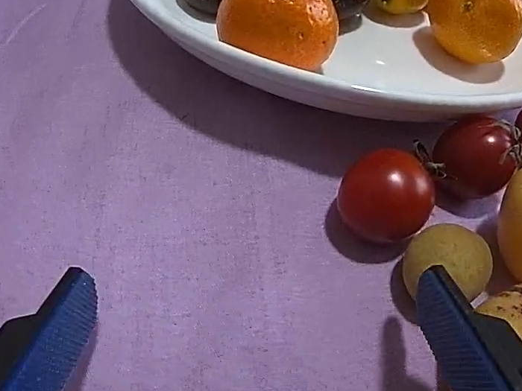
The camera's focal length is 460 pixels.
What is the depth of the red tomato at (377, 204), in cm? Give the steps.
Actual size ≈ 3.0 cm
Edges: (352, 231), (420, 162)
Size in pixels = √((420 - 352)² + (231 - 162)²) = 97 px
Depth = focal length × actual size / size in pixels = 460 × 3.0 / 97 = 14.2 cm
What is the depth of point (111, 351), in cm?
11.9
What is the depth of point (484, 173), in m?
0.144
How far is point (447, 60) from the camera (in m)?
0.208
